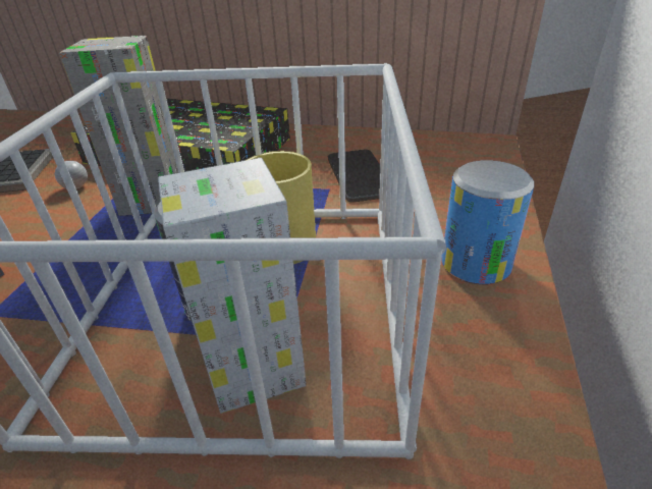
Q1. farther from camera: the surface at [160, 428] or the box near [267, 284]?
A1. surface at [160, 428]

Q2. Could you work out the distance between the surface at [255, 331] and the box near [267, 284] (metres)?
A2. 0.042

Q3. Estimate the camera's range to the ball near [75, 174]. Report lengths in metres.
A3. 0.651

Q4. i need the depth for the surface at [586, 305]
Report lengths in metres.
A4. 0.632

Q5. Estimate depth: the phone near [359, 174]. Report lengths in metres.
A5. 0.658

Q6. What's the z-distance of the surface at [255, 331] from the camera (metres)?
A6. 0.315

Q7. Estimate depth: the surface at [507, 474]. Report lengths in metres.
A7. 0.306

